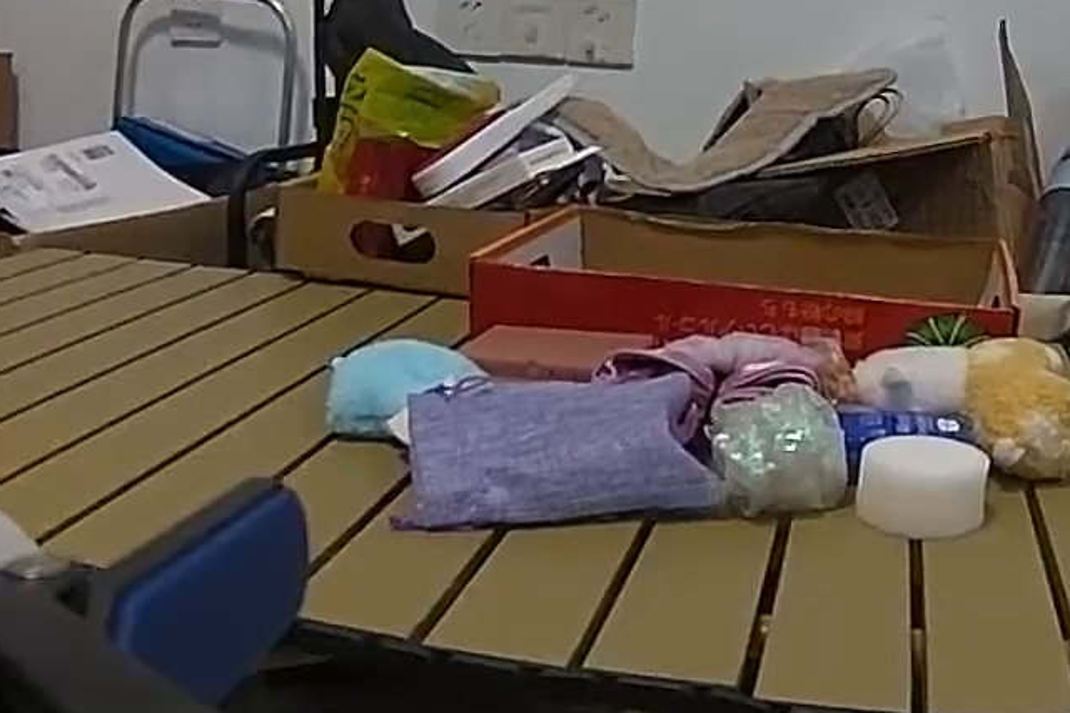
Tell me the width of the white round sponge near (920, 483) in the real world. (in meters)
Around 0.057 m across.
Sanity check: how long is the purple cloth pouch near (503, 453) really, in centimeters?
Maybe 12.4 cm.
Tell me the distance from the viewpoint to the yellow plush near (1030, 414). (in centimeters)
It's roughly 60.1 cm from the lens.
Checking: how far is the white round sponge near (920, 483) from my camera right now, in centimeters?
I'd say 53.6 cm.
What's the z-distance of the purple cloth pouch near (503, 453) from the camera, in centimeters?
Around 54.0 cm.
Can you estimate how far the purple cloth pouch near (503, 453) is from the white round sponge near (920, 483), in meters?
They're about 0.185 m apart.
